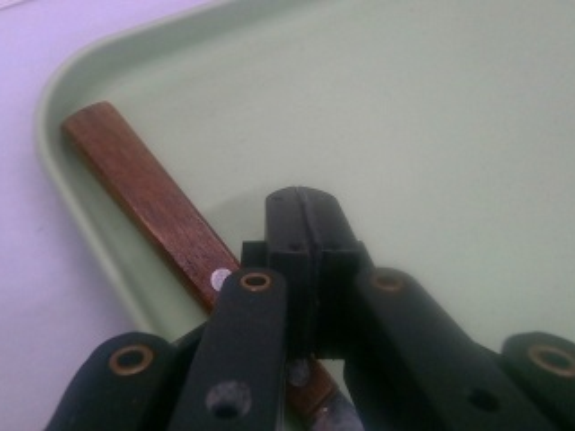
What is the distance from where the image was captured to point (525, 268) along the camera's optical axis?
0.130m

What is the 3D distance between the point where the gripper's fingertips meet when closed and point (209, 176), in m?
0.028

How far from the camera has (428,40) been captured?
0.540ft

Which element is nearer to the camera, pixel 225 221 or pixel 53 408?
pixel 53 408

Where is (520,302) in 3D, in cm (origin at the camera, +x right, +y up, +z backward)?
(7.1, -2.7, -12.5)

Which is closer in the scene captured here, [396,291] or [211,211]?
[396,291]

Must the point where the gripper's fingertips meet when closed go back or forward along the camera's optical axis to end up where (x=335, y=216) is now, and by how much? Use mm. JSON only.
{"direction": "back", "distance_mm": 21}

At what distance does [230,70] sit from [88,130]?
0.181 ft

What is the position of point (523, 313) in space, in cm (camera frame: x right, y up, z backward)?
(7.1, -3.0, -12.4)

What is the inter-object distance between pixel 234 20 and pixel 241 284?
4.19 inches

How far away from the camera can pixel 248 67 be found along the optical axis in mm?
136

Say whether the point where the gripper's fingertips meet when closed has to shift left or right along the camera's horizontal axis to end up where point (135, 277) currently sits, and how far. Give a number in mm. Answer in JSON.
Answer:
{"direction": "left", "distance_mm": 41}

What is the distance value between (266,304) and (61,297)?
0.061 meters

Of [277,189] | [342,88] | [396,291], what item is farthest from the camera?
[342,88]

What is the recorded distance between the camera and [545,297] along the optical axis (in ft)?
0.419

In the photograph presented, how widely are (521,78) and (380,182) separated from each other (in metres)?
0.089

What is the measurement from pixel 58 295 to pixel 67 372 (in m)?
0.019

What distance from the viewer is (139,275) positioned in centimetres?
10.1

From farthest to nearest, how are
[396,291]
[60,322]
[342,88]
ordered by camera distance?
1. [342,88]
2. [60,322]
3. [396,291]

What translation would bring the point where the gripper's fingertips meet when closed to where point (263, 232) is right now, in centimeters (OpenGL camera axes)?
(-0.8, -0.3, 0.1)

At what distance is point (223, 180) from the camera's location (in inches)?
4.60

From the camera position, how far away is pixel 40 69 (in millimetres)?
121

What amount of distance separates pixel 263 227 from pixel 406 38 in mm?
106

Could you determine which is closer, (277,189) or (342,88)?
(277,189)

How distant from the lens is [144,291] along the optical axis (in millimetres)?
100

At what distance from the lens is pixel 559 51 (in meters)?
0.181

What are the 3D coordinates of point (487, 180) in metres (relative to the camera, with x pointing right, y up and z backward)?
(0.069, 0.012, -0.142)
